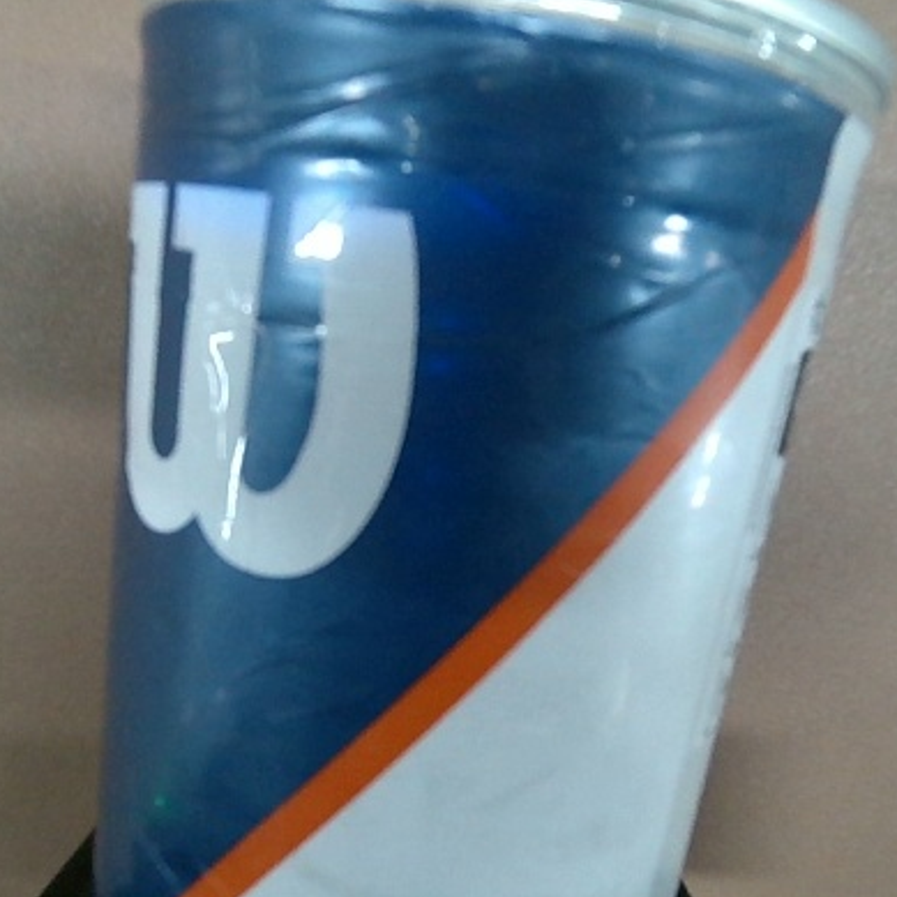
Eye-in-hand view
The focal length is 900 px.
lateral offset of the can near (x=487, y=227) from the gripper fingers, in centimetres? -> right: 1.4 cm
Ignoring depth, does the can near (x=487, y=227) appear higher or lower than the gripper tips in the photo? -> higher
